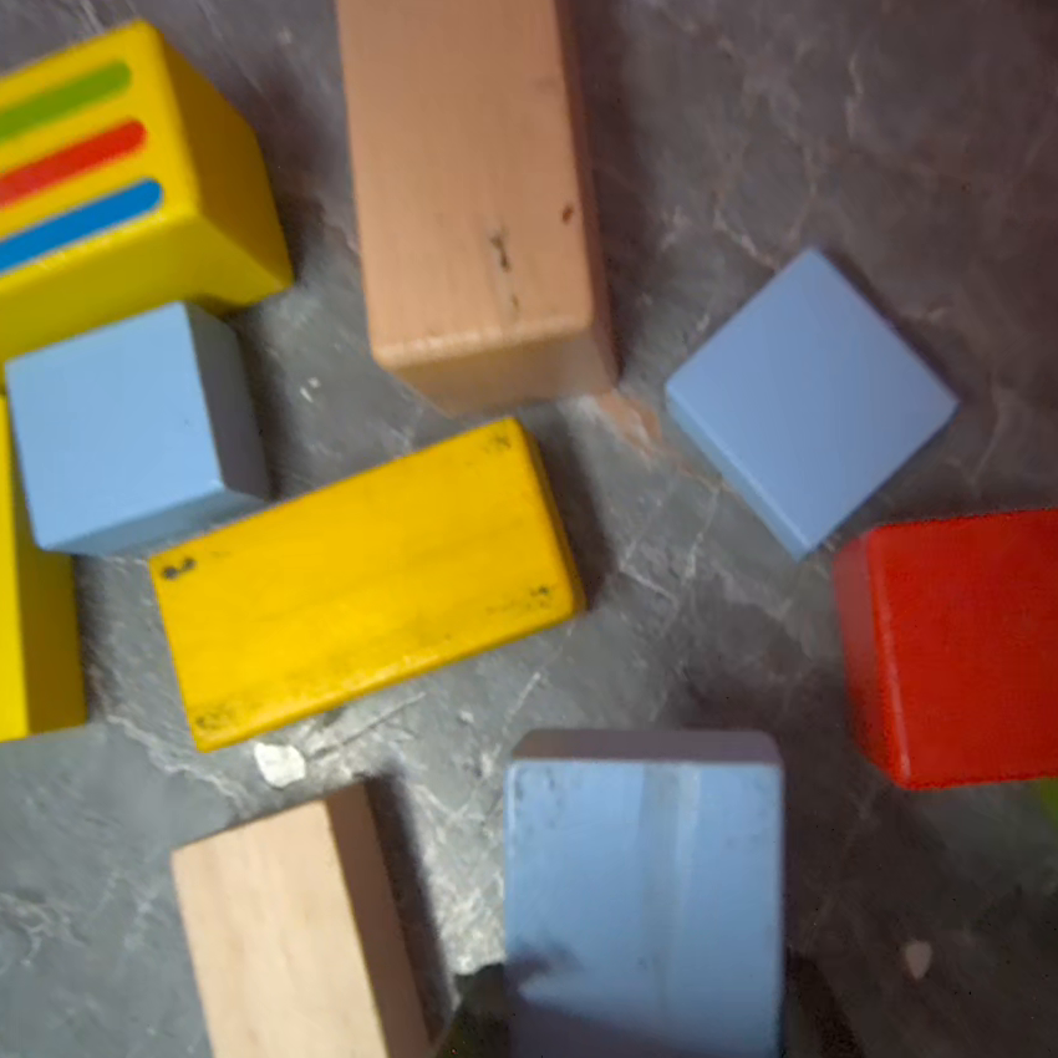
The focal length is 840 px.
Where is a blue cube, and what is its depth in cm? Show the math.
Position in the image: (804, 397)
Edge pixels: (729, 320), (882, 484)
Span in pixels = sqrt((882 - 729)^2 + (484 - 320)^2) = 224 px
Actual span: about 3.0 cm
Depth = focal length * actual span / span in pixels = 840 * 3.0 / 224 = 11.2 cm
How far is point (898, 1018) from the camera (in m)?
0.12
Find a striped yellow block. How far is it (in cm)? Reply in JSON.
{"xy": [65, 201], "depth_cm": 11.5}
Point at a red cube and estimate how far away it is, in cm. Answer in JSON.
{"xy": [986, 605], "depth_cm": 9.8}
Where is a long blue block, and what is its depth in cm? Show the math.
Position in the image: (646, 818)
Edge pixels: (512, 1019), (779, 1019)
Span in pixels = 779 - 512 = 267 px
Actual span: about 2.6 cm
Depth = focal length * actual span / span in pixels = 840 * 2.6 / 267 = 8.2 cm
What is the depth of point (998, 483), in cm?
12.8
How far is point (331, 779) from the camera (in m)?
0.13
